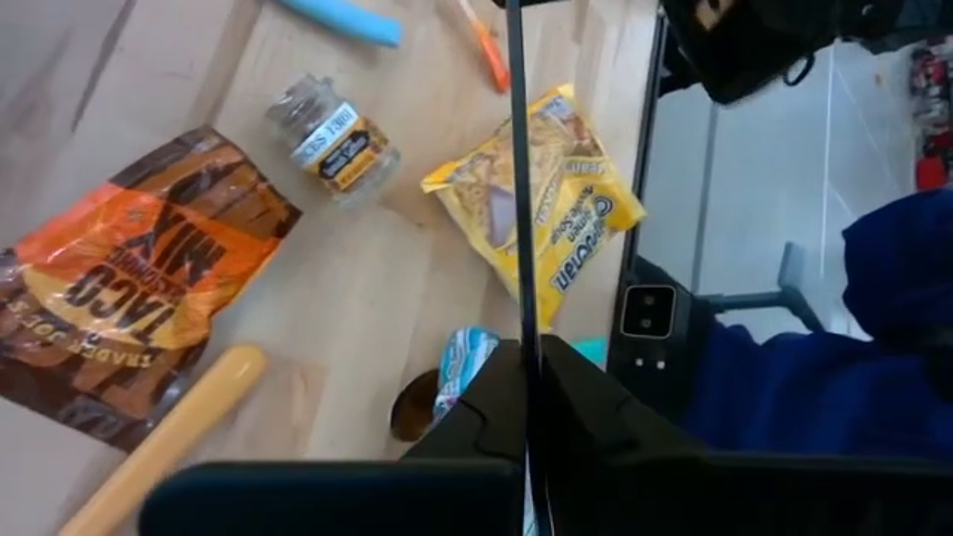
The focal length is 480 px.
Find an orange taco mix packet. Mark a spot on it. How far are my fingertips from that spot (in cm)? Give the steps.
Where the fingertips would meet: pixel (525, 356), depth ≈ 11.0 cm
Orange taco mix packet: pixel (134, 311), depth ≈ 19.0 cm
Ahead = object depth - fingertip depth = 19.0 - 11.0 = 8.0 cm
Right of the fingertips ≈ -14.8 cm
Down from the fingertips ≈ -0.3 cm
Distance = √(ahead² + right² + down²) = √(8.0² + (-14.8)² + (-0.3)²) = 16.8 cm
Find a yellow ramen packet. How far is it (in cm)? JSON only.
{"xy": [544, 194], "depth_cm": 29.5}
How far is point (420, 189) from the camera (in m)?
0.293
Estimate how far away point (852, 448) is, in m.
0.654
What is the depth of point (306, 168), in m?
0.229
